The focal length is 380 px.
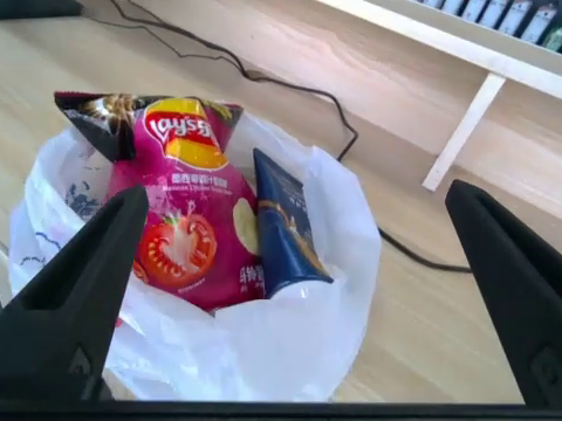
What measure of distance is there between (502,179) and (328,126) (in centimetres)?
25.1

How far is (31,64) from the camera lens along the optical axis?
0.465 m

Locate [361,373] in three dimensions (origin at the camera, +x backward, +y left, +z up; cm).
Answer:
(-28.0, -5.8, -11.9)

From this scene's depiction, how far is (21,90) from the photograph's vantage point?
423 millimetres

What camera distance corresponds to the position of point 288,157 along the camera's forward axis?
1.156ft

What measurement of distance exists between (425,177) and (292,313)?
0.360 metres

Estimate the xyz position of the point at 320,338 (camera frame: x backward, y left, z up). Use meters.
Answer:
(-0.216, -0.022, -0.072)

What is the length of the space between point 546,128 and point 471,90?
0.326ft

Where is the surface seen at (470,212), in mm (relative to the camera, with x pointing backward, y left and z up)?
(-111, -54, -1)

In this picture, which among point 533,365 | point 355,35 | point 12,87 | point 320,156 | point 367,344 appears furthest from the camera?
point 355,35

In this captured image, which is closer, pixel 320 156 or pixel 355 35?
pixel 320 156

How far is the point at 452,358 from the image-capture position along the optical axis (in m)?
0.308

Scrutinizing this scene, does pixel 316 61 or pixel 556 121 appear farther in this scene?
pixel 316 61

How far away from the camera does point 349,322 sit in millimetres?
241

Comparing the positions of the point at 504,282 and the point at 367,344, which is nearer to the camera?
the point at 504,282

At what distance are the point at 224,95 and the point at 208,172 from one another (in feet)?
1.061

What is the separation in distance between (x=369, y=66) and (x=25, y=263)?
1.630 feet

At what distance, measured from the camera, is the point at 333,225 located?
12.42 inches

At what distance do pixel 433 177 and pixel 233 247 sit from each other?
13.14 inches

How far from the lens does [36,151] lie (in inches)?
14.15

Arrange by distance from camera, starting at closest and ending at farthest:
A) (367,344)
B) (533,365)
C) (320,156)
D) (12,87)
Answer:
(533,365) < (367,344) < (320,156) < (12,87)

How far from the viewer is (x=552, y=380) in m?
0.079

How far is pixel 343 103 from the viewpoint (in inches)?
23.68
